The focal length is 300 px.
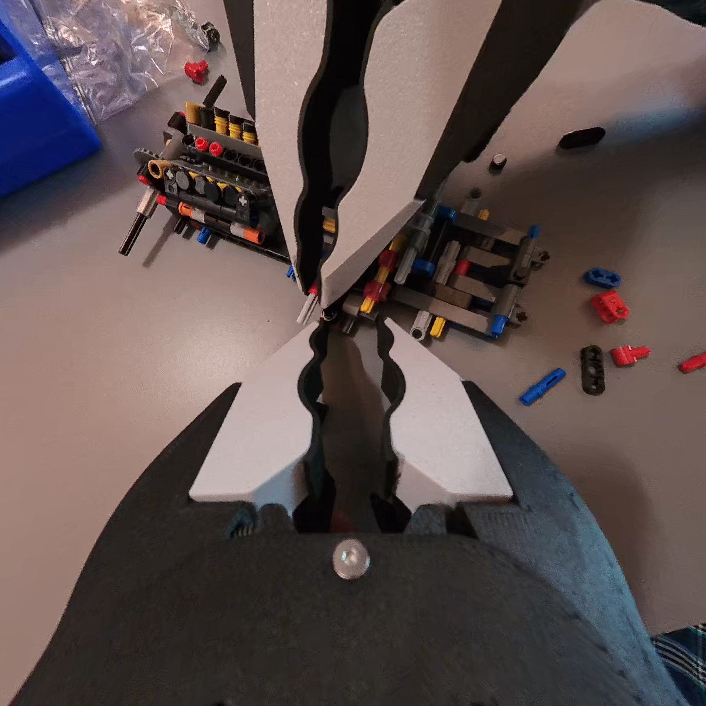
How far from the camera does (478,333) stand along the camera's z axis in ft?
0.490

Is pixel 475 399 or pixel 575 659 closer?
pixel 575 659

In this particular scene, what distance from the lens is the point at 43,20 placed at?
211mm

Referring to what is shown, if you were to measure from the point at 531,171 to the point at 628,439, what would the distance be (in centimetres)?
14.9

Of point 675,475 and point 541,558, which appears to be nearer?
point 541,558

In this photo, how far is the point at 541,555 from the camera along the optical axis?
5.3cm

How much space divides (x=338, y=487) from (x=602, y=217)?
0.197 meters

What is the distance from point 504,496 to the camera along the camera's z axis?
62mm

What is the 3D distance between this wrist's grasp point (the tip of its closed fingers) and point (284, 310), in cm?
3.8

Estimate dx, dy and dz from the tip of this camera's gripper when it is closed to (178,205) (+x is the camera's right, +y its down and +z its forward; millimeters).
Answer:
(-91, -61, 3)

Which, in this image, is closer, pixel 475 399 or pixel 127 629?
pixel 127 629

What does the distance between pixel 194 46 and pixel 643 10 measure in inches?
11.50

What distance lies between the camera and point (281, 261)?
16.3cm

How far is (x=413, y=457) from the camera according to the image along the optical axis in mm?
70

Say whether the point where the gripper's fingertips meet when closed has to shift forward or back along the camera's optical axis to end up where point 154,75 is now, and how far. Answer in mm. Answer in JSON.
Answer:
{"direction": "forward", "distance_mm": 43}

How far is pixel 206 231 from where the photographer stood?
0.162 metres

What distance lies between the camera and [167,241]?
0.170 m

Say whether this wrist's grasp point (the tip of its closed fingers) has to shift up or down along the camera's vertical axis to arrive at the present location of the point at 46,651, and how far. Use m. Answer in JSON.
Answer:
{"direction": "down", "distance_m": 0.059}

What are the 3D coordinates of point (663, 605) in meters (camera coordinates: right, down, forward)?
(0.126, 0.103, 0.120)

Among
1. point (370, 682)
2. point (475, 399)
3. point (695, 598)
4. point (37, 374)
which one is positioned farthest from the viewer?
point (37, 374)

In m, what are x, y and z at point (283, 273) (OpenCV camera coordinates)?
(-0.038, -0.044, 0.162)

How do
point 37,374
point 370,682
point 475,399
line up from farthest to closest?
point 37,374 → point 475,399 → point 370,682

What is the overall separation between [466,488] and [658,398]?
140 mm

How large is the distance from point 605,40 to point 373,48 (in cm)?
22.7

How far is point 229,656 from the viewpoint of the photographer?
4.0 cm

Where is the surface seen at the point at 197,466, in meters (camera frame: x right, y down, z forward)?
(-0.036, 0.026, 0.068)

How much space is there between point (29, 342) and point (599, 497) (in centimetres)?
29.3
